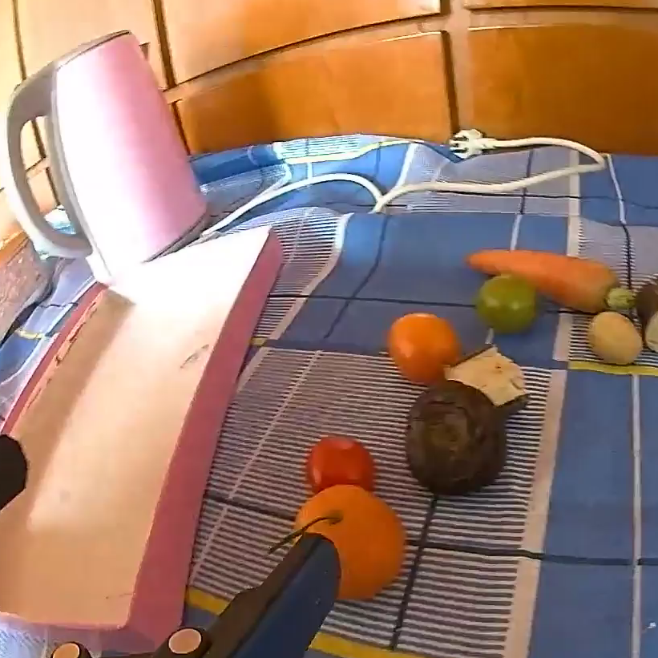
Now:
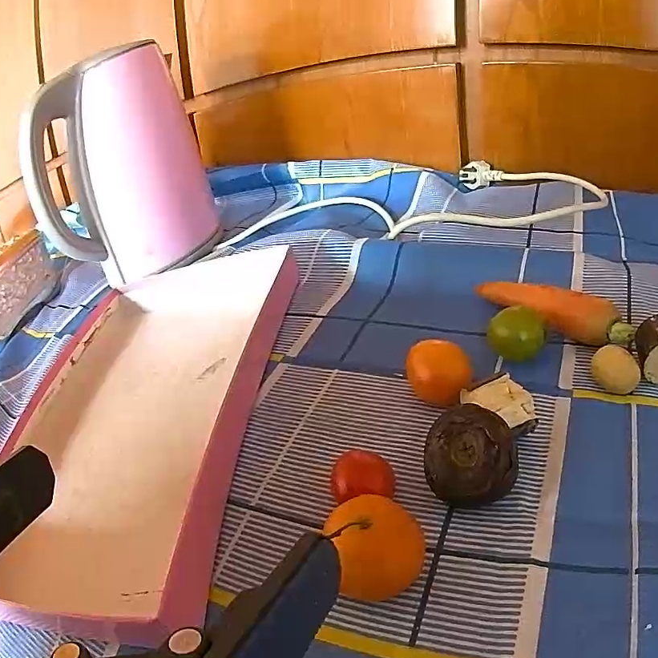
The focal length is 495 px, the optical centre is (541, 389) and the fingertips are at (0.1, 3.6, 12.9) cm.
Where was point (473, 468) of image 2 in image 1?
[456, 452]
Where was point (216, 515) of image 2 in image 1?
[193, 511]
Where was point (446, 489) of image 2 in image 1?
[429, 475]
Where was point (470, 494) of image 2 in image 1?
[454, 480]
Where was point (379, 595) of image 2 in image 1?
[356, 593]
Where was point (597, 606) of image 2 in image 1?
[594, 602]
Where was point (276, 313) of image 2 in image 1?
[258, 296]
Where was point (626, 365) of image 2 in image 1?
[626, 332]
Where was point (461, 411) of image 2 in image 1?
[442, 390]
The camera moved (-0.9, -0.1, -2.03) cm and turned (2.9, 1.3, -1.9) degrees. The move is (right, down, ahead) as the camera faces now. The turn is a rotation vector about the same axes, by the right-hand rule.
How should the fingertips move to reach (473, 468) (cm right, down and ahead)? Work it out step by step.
In image 1: (456, 452)
Lens distortion: small
Corrected for the turn = (456, 452) rotated by (-2.9, -1.3, 1.9) degrees = (441, 475)
Disparity in x = 441 − 473 = -32 px
Pixels from centre = 441 − 541 = -100 px
Depth = (focal length × move right − pixels from centre × move ahead) ÷ disparity = (495 × (-0.9) − (-100) × (-2.03)) ÷ (-32) = (-445.5 − 203) ÷ (-32) = -648.5 ÷ (-32) = 20.3 cm
Right of the camera = (x − centre x) × depth ÷ focal length = (473 − 541) × 20.3 ÷ 495 = -2.8 cm
Down from the camera = (y − centre y) × depth ÷ focal length = (468 − 389) × 20.3 ÷ 495 = 3.2 cm
From the fingertips = (right, down, depth) − fingertips = (-2.8, 3.2, 20.3) − (0.1, 3.6, 12.9) = (-2.9, -0.4, 7.4) cm
Is that point where the fingertips would close? no
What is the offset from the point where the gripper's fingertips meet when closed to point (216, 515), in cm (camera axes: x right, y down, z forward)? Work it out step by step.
In image 1: (193, 511)
Lens distortion: too large to triangulate
Depth by eye ≈ 17.9 cm
Right of the camera ≈ -14.3 cm
Down from the camera ≈ 5.6 cm
From the fingertips = (right, down, depth) − fingertips = (-14.3, 5.6, 17.9) − (0.1, 3.6, 12.9) = (-14.4, 2.0, 5.0) cm
Is that point where the fingertips would close? no
